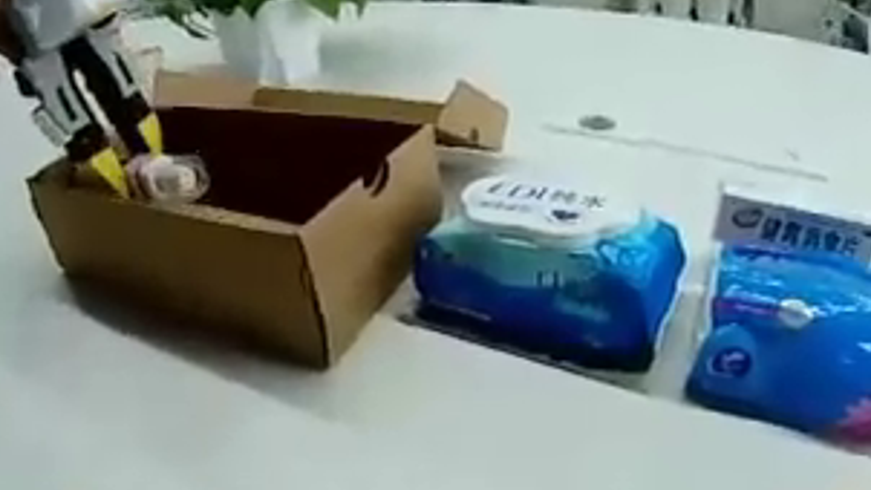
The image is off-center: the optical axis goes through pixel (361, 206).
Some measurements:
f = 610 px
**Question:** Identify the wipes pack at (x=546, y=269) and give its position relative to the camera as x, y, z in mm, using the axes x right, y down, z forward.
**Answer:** (85, 11, 322)

